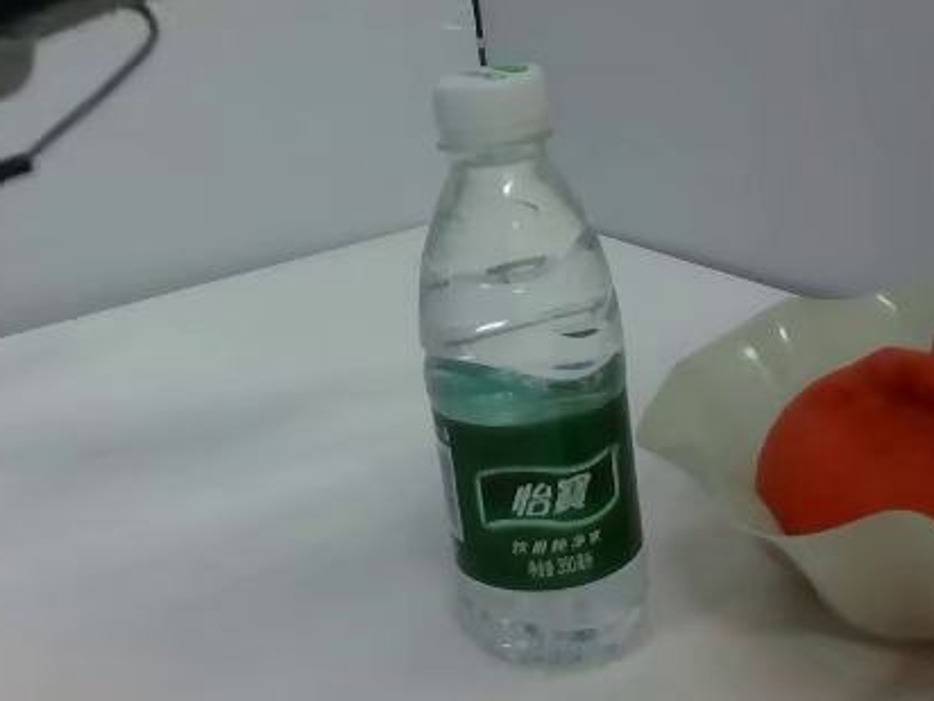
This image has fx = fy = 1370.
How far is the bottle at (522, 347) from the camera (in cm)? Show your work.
Actual span ≈ 17.9 cm
Endpoints: (489, 68), (561, 662)
Apparent span = sqrt((561 - 489)^2 + (662 - 68)^2) = 598 px
Depth = focal length * actual span / apparent span = 1370 * 17.9 / 598 = 41.0 cm
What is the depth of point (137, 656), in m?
0.464
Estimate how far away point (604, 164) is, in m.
0.837
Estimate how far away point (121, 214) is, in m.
0.872
